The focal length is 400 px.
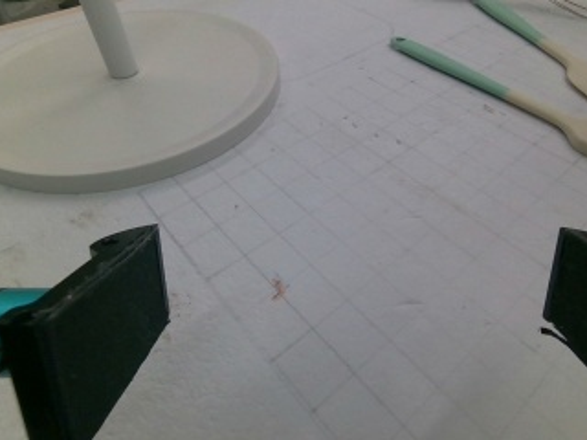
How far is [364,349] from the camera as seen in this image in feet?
0.50

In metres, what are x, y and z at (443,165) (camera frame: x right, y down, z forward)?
(0.084, -0.031, 0.220)

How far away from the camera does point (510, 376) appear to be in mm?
143

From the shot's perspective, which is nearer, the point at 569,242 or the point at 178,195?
the point at 569,242

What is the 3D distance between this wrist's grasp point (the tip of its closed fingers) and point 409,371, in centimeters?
6.6

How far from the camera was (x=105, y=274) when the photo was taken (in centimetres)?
7.1

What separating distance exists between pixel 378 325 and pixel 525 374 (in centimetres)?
5.7

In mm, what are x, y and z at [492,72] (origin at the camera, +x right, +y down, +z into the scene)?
(148, -110, 285)

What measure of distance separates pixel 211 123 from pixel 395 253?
130 millimetres

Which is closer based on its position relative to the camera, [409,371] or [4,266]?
[409,371]

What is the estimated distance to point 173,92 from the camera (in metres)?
0.26

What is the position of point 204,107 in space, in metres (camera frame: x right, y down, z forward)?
(-0.054, -0.069, 0.247)

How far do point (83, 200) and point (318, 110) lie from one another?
147 millimetres

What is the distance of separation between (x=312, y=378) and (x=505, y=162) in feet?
0.54

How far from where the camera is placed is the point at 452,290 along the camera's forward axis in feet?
0.55

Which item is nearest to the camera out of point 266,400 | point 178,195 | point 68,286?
point 68,286

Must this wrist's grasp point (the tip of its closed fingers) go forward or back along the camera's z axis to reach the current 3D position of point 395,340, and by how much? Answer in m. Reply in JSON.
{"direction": "forward", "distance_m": 0.042}

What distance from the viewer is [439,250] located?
0.598 feet

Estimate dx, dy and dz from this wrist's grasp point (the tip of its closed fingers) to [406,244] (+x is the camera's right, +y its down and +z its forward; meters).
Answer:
(0.037, 0.004, 0.072)

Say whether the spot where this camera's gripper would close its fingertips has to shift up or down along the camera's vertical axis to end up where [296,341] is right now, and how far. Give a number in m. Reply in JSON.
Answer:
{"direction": "down", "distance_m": 0.041}

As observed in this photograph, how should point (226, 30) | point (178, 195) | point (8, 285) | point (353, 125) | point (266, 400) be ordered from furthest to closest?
point (226, 30)
point (353, 125)
point (178, 195)
point (8, 285)
point (266, 400)

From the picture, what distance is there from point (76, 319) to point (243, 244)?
126mm

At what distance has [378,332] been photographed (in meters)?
0.16

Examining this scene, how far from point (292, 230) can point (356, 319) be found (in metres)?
0.06

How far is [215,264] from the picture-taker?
0.18 m

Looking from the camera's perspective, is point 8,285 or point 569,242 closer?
point 569,242

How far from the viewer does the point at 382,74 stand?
0.29m
